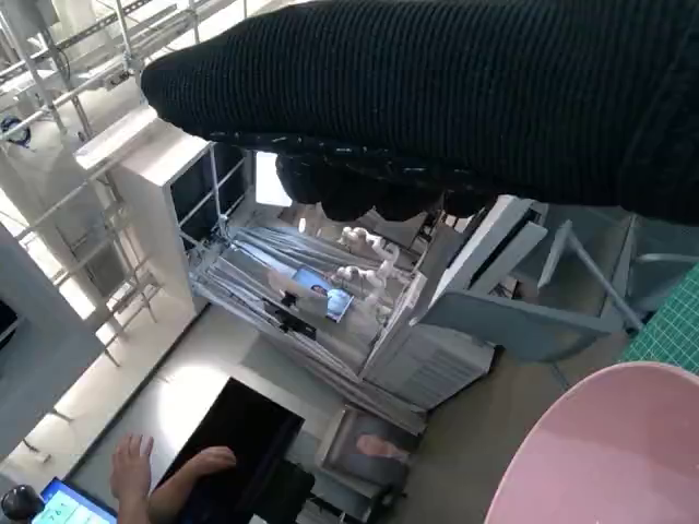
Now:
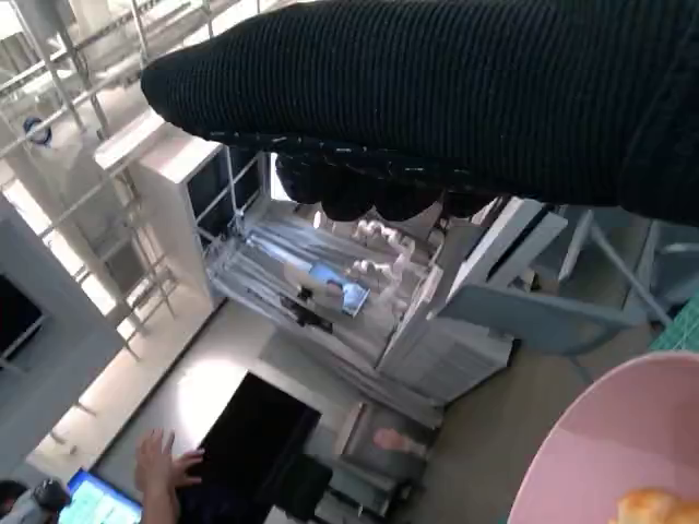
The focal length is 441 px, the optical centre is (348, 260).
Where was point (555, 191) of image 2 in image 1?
on the gripper
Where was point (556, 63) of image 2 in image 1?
on the gripper
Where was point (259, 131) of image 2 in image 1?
on the gripper
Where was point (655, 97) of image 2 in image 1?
on the gripper
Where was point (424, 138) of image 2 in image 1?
on the gripper
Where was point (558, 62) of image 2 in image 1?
on the gripper
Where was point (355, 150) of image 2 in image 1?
on the gripper
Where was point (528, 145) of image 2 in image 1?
on the gripper
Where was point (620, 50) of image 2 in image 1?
on the gripper
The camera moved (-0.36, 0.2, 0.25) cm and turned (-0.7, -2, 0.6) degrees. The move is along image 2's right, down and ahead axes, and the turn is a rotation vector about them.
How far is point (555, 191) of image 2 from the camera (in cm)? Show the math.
Same point in image 1: it moves with the camera, so can't triangulate
Depth ≈ 6.4 cm
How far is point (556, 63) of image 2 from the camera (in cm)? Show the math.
Same point in image 1: it moves with the camera, so can't triangulate
Depth ≈ 5.8 cm
